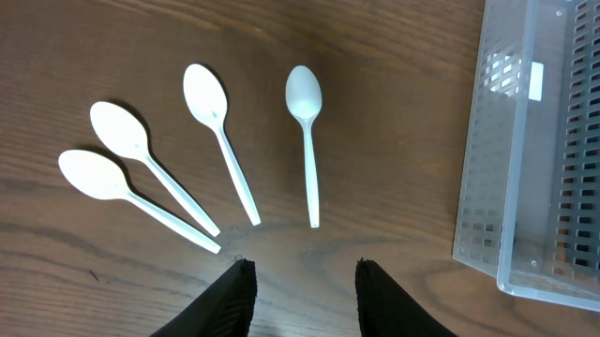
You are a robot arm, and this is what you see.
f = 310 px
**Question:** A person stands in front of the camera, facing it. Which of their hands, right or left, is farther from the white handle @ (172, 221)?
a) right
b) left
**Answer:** b

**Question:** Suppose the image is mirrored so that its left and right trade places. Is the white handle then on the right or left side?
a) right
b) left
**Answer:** a

